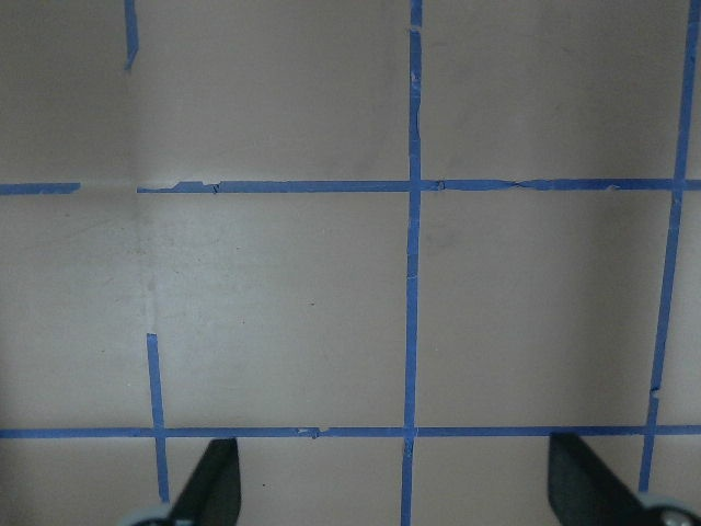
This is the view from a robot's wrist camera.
distance from camera to the spot at pixel (56, 265), in mm? Tell me briefly.
474 mm from the camera.
Give me the depth of the spot at pixel (673, 476). I need it in mm. Tell me briefly.
Close to 511 mm.
Which is farther away in this picture, the spot at pixel (389, 59) or the spot at pixel (412, 500)? Tell me briefly.
The spot at pixel (412, 500), it's more distant.
What distance is the spot at pixel (73, 127) from the camera at, in mm? Tell me briefly.
Close to 451 mm.
the depth at the spot at pixel (110, 261), in mm? Tell me briefly.
Close to 473 mm.
How far from the camera would you say the spot at pixel (372, 166) is, in mm? Tell me briefly.
Close to 457 mm.
